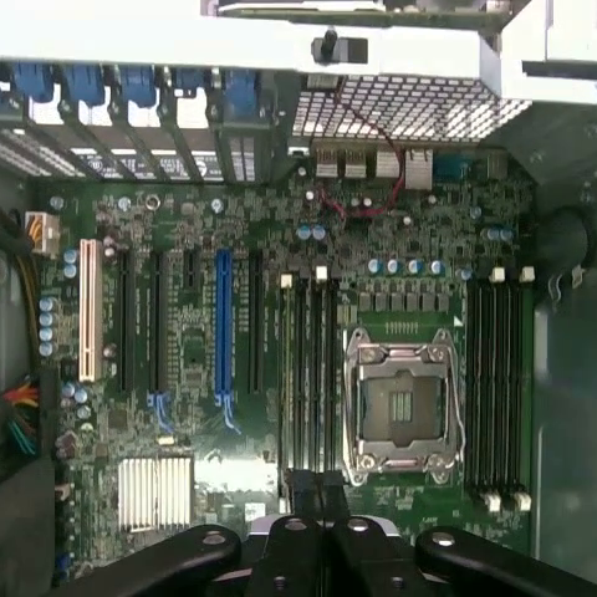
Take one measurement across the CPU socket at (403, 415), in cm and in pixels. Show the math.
Physical size ≈ 8.4 cm
Opposite edges: (403, 343), (403, 472)
Apparent size = 472 - 343 = 129 px
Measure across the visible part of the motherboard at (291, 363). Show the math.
Physical size ≈ 30.7 cm
Opposite edges: (60, 374), (530, 353)
Apparent size = sqrt((530 - 60)^2 + (374 - 353)^2) = 470 px
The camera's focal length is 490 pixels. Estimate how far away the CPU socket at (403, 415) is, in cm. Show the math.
Depth = focal length * physical size / apparent size = 490 * 8.4 / 129 = 31.9 cm
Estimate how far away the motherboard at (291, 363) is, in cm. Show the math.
Depth = focal length * physical size / apparent size = 490 * 30.7 / 470 = 32.0 cm
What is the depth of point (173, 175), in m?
0.298
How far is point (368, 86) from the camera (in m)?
0.216
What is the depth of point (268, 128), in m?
0.211
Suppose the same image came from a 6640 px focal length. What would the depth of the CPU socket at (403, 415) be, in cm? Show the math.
Depth = focal length * physical size / apparent size = 6640 * 8.4 / 129 = 432.4 cm
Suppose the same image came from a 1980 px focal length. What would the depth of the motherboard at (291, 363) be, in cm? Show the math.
Depth = focal length * physical size / apparent size = 1980 * 30.7 / 470 = 129.3 cm
